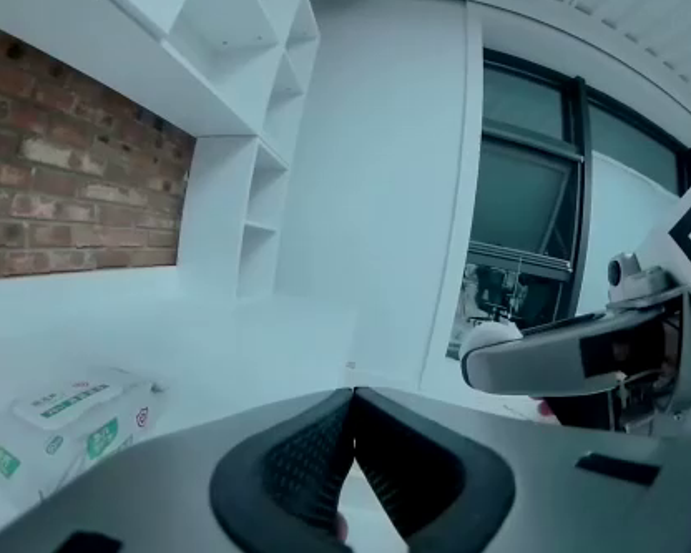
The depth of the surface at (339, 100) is 111 centimetres.
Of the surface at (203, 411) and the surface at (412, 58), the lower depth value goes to the surface at (203, 411).
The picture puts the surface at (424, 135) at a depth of 112 centimetres.
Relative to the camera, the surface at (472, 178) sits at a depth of 113 centimetres.
